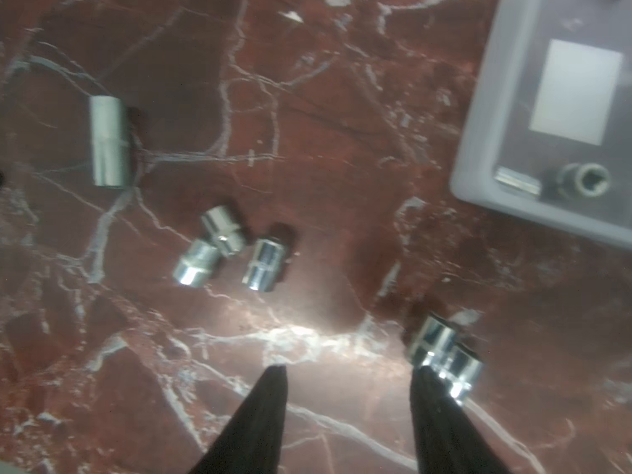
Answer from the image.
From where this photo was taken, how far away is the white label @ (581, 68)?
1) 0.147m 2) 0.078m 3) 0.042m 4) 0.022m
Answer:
1
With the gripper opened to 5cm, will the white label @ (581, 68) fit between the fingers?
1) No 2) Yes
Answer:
2
